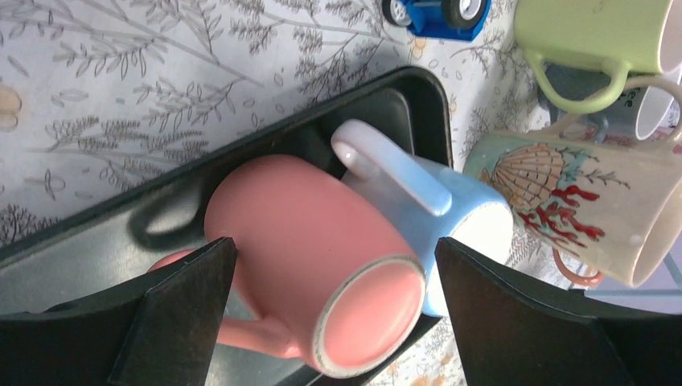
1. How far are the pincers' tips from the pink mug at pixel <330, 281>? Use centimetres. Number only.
2.6
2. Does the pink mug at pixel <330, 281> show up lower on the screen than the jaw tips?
yes
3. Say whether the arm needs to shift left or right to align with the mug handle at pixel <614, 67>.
right
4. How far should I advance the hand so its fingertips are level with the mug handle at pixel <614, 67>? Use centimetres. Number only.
13.2
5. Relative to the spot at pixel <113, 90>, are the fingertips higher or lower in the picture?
lower
